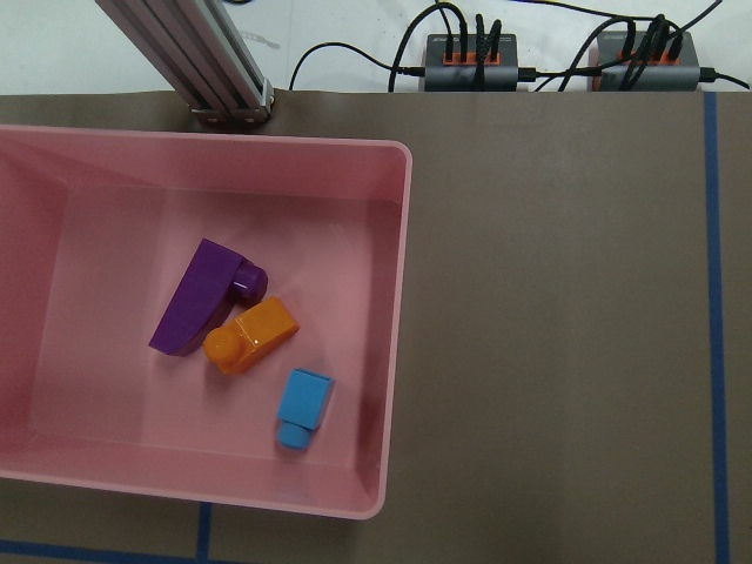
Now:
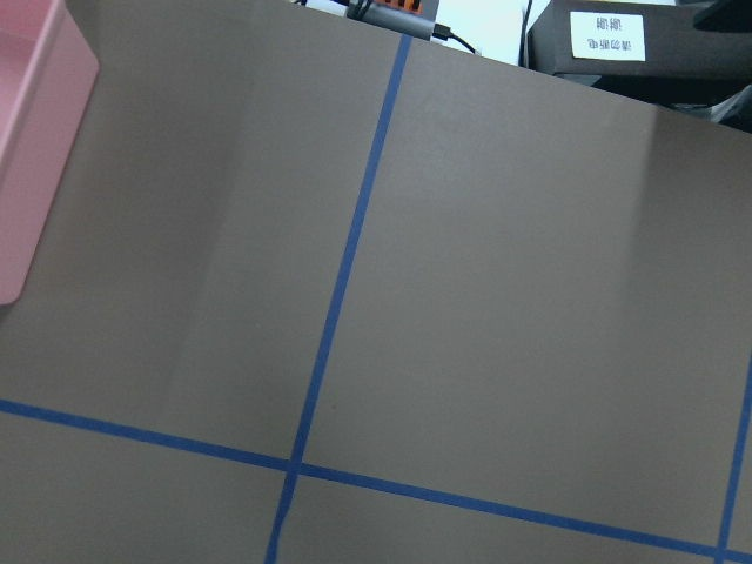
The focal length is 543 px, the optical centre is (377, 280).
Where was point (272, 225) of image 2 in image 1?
[622, 332]
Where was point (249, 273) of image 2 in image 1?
[612, 390]
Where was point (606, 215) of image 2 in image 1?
out of view
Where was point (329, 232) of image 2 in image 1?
[687, 326]
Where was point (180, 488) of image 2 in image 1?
out of view
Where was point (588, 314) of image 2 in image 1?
out of view
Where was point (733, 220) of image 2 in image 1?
out of view
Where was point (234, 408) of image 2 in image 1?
[637, 547]
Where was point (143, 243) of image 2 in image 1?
[492, 380]
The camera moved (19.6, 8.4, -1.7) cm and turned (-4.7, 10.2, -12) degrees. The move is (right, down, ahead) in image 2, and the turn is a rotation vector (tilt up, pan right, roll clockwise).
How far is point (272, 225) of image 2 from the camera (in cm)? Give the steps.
In image 1: (622, 332)
Lens distortion: small
Corrected for the turn = (622, 332) rotated by (4.7, -10.2, 12) degrees = (502, 323)
Disparity in x = 502 − 272 = 230 px
Pixels from centre = 502 − 377 = 125 px
Depth = (focal length × move right − pixels from centre × move ahead) ÷ disparity = (543 × 19.6 − 125 × (-1.7)) ÷ 230 = (10642.8 − (-212.5)) ÷ 230 = 10855.3 ÷ 230 = 47.2 cm
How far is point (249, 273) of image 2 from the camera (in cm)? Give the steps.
In image 1: (612, 390)
Lens distortion: small
Corrected for the turn = (612, 390) rotated by (4.7, -10.2, 12) degrees = (481, 373)
Disparity in x = 481 − 249 = 232 px
Pixels from centre = 481 − 377 = 104 px
Depth = (focal length × move right − pixels from centre × move ahead) ÷ disparity = (543 × 19.6 − 104 × (-1.7)) ÷ 232 = (10642.8 − (-176.8)) ÷ 232 = 10819.6 ÷ 232 = 46.6 cm
